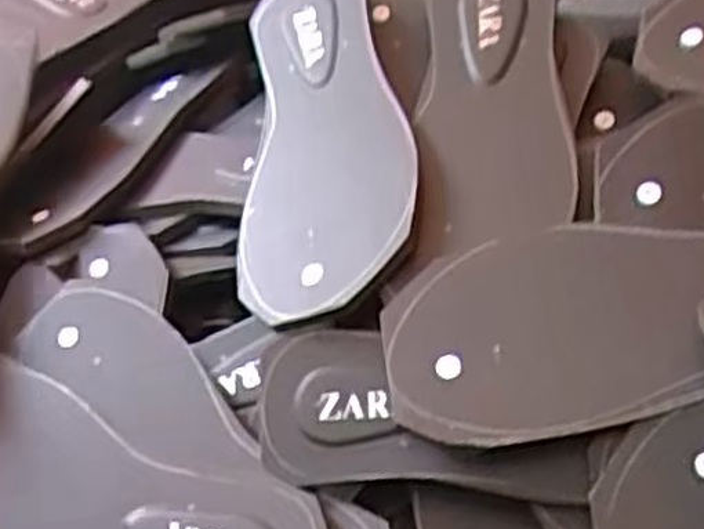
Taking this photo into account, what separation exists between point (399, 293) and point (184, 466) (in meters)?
0.140

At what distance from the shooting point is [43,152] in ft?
2.045

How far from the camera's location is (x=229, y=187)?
60.1 centimetres

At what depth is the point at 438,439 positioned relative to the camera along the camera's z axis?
1.458 feet

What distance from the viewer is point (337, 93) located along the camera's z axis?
1.860ft

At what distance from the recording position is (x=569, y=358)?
0.453m

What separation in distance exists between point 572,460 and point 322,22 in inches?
11.50

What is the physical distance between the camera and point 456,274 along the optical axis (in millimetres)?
484

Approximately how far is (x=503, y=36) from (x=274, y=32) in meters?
0.137

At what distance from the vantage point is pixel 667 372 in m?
0.442

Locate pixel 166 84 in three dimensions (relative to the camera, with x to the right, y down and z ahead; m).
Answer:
(-0.135, -0.130, 0.720)

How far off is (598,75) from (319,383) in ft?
0.812

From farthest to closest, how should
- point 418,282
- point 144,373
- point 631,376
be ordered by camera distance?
point 144,373, point 418,282, point 631,376

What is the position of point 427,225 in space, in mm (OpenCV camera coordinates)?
(37, -19, 499)

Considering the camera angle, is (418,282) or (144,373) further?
(144,373)

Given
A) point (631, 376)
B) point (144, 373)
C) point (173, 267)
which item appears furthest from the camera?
point (173, 267)

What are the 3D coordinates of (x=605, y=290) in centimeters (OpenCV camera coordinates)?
(11.5, 1.2, 46.4)

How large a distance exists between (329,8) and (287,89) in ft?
0.178

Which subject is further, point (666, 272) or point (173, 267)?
point (173, 267)

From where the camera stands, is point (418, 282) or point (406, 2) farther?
point (406, 2)

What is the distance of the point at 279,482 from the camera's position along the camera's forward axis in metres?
0.476

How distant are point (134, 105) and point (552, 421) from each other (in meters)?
0.408

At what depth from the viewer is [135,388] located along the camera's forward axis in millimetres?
532
